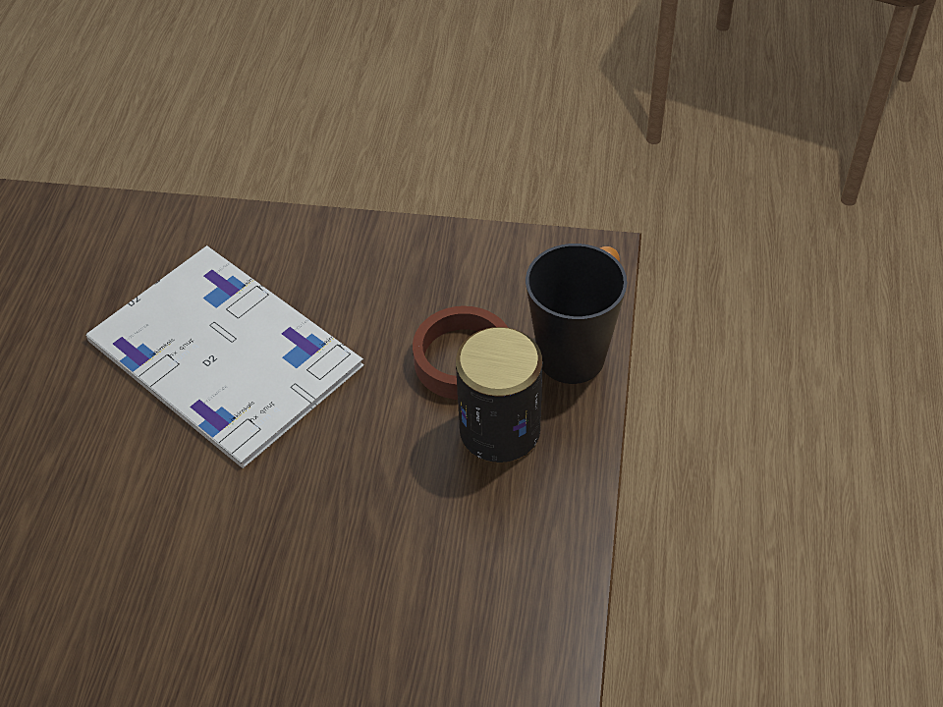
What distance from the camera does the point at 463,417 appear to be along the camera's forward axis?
111.4 cm

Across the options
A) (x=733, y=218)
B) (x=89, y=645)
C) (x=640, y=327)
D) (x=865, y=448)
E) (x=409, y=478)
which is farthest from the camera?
(x=733, y=218)

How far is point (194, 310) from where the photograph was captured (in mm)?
1249

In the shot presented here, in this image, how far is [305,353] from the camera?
1212 millimetres

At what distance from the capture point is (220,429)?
1.159 meters

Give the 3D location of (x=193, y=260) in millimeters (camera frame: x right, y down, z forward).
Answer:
(-284, -95, 1290)

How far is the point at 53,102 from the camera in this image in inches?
99.67

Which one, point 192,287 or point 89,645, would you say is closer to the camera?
point 89,645

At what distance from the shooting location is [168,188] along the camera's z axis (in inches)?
93.35

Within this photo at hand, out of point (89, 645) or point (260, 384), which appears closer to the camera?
point (89, 645)

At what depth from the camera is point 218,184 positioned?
2.374m

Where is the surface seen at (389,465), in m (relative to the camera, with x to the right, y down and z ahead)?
(-0.074, 0.101, 1.142)

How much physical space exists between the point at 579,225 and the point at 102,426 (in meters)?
1.266

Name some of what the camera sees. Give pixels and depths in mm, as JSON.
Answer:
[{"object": "can", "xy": [499, 394], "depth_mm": 1056}, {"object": "cup", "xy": [575, 294], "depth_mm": 1193}]

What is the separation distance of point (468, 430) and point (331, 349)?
6.98 inches

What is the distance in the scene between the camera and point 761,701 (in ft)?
5.645

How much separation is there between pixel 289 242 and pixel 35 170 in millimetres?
1288

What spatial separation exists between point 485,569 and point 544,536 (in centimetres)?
6.0
